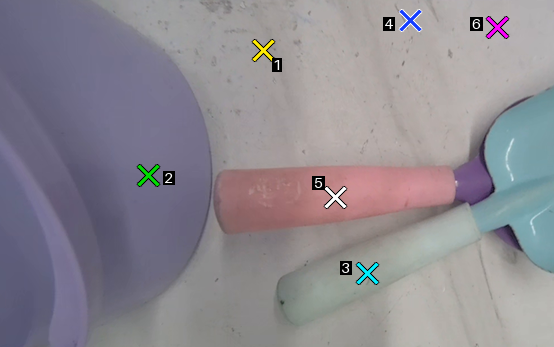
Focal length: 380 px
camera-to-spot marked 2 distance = 172 millimeters
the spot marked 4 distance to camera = 184 millimeters
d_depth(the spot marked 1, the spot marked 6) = 51 millimeters
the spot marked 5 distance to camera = 152 millimeters
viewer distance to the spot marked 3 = 165 millimeters
